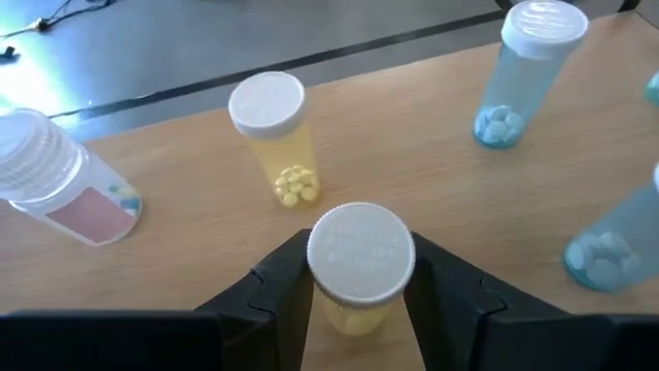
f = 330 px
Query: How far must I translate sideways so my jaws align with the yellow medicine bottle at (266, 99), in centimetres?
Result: Just about 3 centimetres left.
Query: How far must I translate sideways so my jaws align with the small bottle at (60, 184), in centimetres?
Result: Just about 12 centimetres left.
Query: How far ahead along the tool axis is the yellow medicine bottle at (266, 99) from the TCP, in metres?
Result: Looks like 0.02 metres.
